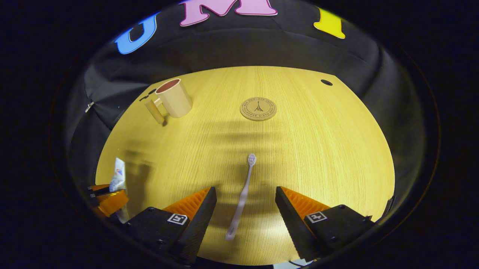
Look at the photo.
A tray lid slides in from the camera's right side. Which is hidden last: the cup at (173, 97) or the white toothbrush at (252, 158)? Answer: the cup
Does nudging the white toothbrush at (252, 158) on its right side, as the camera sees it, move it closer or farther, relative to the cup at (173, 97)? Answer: closer
